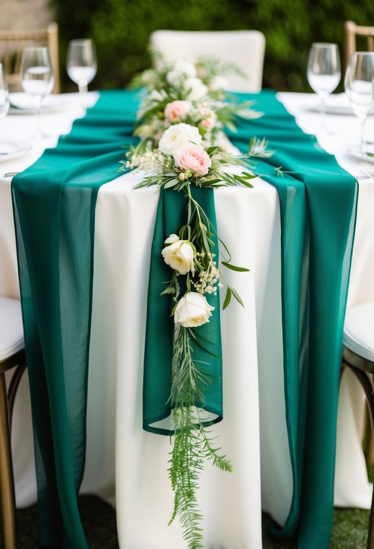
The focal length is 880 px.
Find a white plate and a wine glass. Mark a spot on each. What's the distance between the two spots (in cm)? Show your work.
White plate: at (28, 104), depth ~ 260.6 cm
Wine glass: at (36, 78), depth ~ 220.2 cm
Gap across the image ~ 9.4 cm
Depth gap = 260.6 - 220.2 = 40.4 cm
Distance = sqrt(gap across the image**2 + depth gap**2) = sqrt(9.4**2 + 40.4**2) = 41.5 cm
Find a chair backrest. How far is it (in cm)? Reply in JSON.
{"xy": [218, 48], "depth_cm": 327.8}
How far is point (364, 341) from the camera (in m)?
1.912
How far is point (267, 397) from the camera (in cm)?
201.9
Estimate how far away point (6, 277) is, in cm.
206.0
